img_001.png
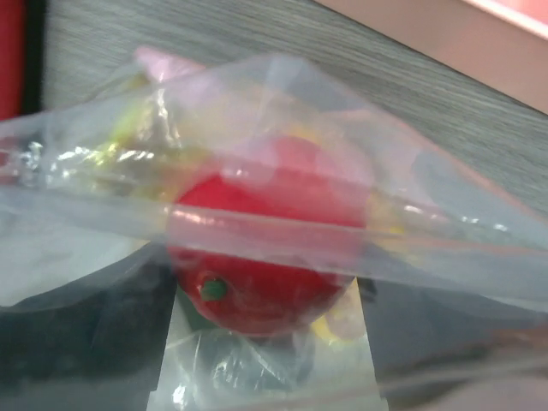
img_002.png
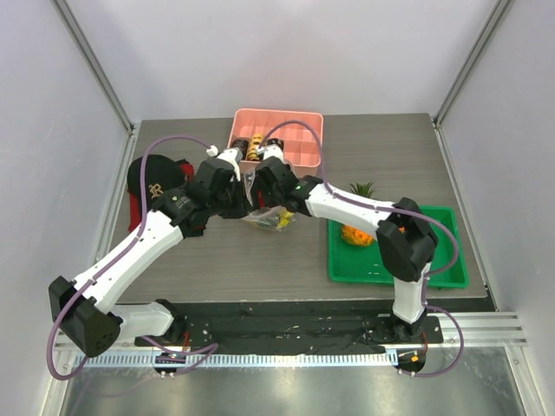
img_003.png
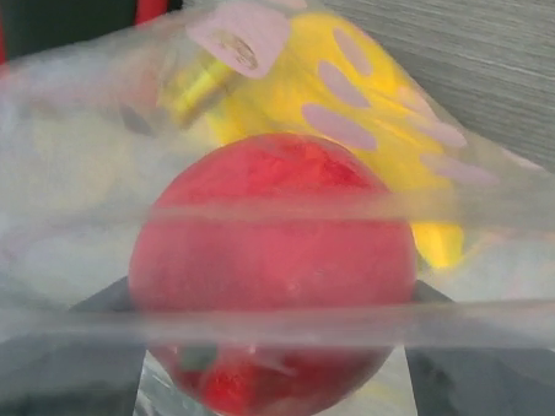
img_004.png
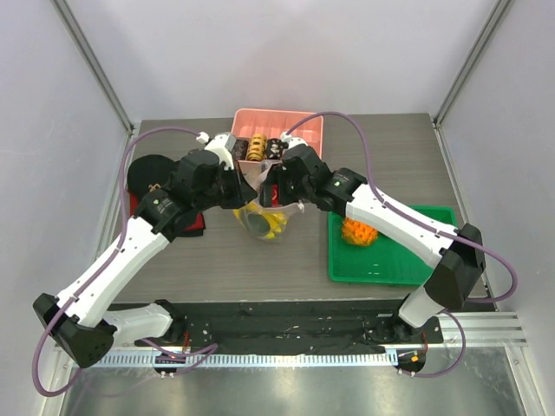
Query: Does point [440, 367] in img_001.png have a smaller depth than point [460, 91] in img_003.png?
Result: Yes
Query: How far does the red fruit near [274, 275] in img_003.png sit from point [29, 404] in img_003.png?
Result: 4.5 centimetres
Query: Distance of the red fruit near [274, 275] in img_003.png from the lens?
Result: 7.3 centimetres
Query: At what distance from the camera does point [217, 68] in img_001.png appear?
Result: 23.9 centimetres
